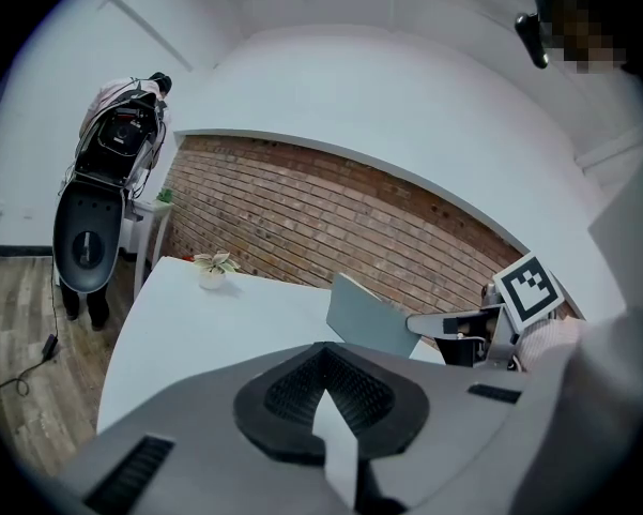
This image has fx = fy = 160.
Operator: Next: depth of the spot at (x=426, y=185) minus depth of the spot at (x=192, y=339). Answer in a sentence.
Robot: The distance from the camera to the spot at (x=426, y=185) exceeds that to the spot at (x=192, y=339) by 52.8 cm.
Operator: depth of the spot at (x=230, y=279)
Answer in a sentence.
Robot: The distance between the lens and the spot at (x=230, y=279) is 40.5 cm.
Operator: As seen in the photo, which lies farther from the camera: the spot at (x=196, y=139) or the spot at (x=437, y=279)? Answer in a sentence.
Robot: Depth comparison of the spot at (x=196, y=139) and the spot at (x=437, y=279): the farther is the spot at (x=196, y=139).
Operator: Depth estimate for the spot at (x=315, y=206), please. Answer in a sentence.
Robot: The distance between the camera and the spot at (x=315, y=206) comes out to 89.7 cm.
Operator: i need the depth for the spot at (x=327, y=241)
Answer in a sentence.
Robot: From the lens, the spot at (x=327, y=241) is about 88.1 cm away.
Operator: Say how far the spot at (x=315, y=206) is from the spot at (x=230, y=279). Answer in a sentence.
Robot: The vector from the spot at (x=315, y=206) to the spot at (x=230, y=279) has a length of 64.3 cm.
